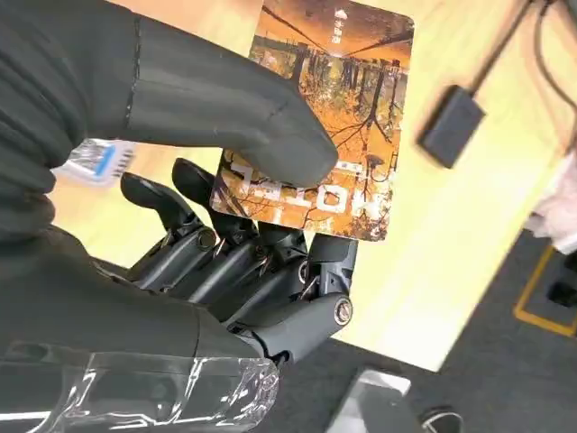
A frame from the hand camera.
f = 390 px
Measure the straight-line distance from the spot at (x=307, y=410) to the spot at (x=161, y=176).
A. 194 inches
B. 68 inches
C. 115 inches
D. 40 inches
D
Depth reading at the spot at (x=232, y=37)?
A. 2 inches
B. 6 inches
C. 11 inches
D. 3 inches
C
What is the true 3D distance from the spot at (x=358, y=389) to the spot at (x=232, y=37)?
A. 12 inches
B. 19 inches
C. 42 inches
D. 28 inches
C
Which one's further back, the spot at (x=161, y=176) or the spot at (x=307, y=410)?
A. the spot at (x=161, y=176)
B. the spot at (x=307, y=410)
B
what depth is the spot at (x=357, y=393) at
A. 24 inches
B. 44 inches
B
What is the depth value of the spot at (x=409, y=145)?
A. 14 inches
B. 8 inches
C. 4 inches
A
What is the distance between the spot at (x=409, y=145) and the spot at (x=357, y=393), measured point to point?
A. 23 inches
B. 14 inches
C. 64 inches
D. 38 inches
D
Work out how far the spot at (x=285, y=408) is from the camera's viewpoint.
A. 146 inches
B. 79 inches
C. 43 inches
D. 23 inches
C
